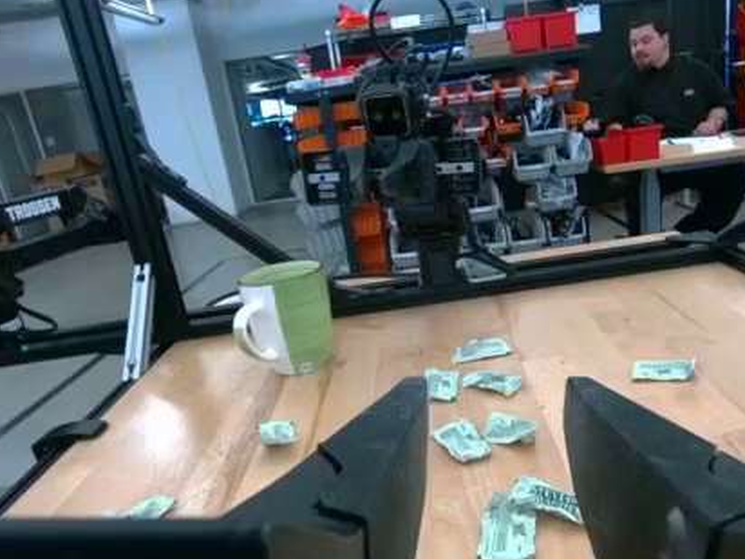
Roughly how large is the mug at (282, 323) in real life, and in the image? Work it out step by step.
Real span: about 11.2 cm
Edge pixels: (279, 265), (285, 375)
Apparent span = sqrt((285 - 279)^2 + (375 - 265)^2) = 110 px
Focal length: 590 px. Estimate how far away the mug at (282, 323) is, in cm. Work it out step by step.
Distance = focal length * real span / apparent span = 590 * 11.2 / 110 = 60.1 cm
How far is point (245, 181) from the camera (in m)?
5.196
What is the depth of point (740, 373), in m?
0.484
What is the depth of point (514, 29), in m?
2.250
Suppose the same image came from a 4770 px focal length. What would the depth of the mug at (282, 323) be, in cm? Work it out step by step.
Distance = focal length * real span / apparent span = 4770 * 11.2 / 110 = 485.7 cm
